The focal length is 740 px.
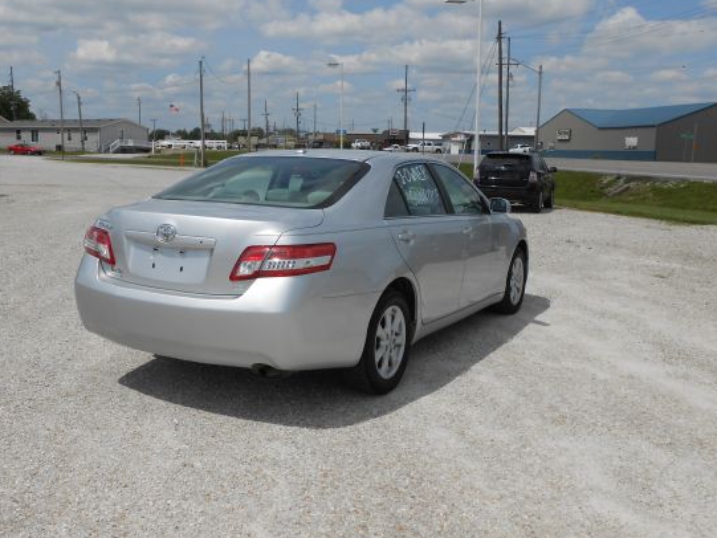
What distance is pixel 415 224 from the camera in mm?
5270

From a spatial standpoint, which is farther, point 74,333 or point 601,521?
point 74,333

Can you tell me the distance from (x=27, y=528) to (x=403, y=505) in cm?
164

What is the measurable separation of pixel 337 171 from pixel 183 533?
2.71 meters

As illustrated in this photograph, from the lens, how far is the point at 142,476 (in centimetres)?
361

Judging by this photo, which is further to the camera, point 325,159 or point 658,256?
point 658,256

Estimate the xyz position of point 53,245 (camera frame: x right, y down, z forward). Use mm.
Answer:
(-4700, -358, 11291)

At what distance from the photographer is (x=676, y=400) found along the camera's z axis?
5.11 meters

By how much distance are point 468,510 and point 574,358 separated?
2.97 metres

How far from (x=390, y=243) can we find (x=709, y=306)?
5175 mm

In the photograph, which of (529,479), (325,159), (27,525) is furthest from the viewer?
(325,159)

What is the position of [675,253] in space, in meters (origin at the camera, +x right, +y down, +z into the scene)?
(5.31, -0.26, 12.67)

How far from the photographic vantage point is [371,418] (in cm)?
453

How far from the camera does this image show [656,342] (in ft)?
22.0

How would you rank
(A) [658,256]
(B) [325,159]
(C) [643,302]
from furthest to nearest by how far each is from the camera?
1. (A) [658,256]
2. (C) [643,302]
3. (B) [325,159]

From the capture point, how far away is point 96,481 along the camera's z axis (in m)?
3.54

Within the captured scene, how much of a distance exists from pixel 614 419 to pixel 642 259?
7.82m

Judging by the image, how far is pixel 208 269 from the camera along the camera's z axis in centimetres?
419

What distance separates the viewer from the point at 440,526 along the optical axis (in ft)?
10.7

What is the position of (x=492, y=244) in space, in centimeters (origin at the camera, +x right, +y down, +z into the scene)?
(118, -22, 662)

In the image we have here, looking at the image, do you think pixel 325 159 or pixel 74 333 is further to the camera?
pixel 74 333

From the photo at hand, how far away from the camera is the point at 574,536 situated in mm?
3251

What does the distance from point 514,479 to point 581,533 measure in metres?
0.54
